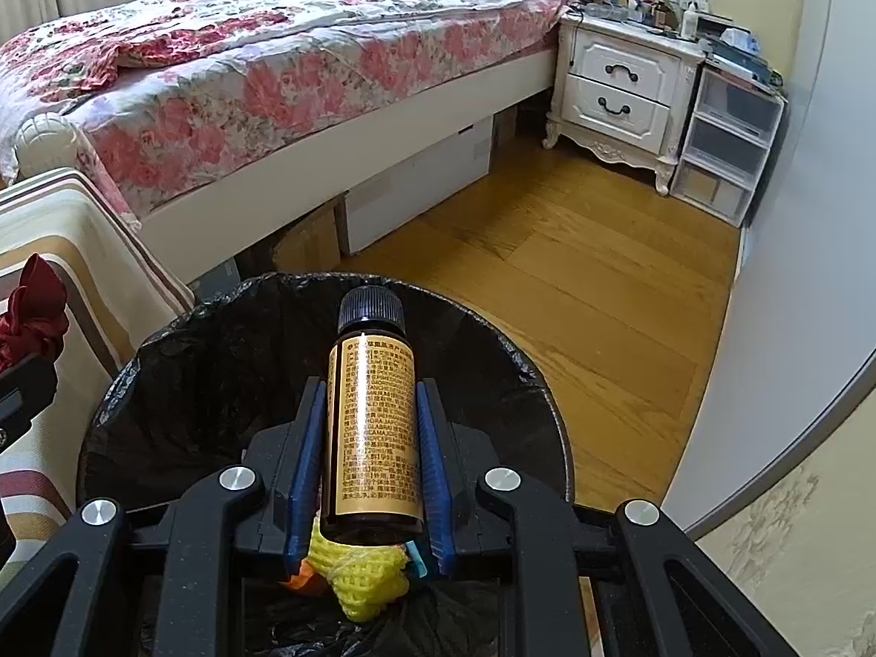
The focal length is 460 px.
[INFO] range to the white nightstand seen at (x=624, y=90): 52 inches.
